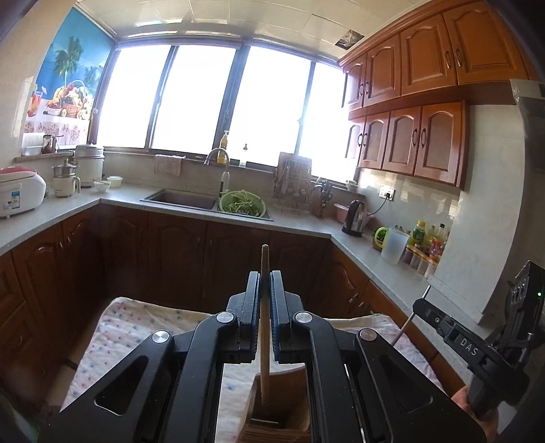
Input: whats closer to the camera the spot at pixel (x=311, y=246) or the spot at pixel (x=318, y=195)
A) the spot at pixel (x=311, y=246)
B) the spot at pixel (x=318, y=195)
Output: A
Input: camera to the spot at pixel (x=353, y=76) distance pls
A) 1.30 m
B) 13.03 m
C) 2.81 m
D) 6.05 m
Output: A
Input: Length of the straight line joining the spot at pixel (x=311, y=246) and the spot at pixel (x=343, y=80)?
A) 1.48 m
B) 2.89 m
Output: A
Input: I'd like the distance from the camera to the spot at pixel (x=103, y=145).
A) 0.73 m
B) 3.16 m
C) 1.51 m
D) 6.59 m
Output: C
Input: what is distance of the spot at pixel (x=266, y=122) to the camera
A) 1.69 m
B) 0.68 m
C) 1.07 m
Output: A
